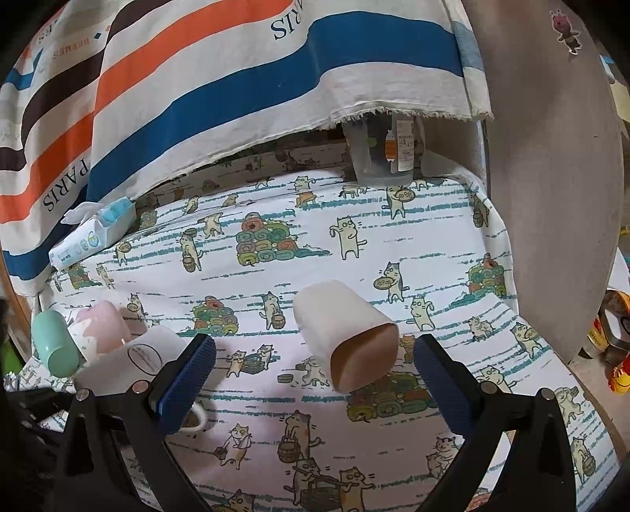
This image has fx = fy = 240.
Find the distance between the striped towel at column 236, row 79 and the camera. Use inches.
9.1 inches.
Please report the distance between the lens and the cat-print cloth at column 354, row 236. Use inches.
11.2 inches.
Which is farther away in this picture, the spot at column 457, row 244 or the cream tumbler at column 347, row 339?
The spot at column 457, row 244.
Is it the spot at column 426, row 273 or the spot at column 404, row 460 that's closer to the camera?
The spot at column 404, row 460.
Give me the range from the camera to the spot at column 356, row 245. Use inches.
11.3 inches.
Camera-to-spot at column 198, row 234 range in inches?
10.9 inches.
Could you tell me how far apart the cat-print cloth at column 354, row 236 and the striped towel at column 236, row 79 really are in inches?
10.2 inches.
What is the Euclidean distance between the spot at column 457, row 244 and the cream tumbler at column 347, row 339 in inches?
8.5 inches.
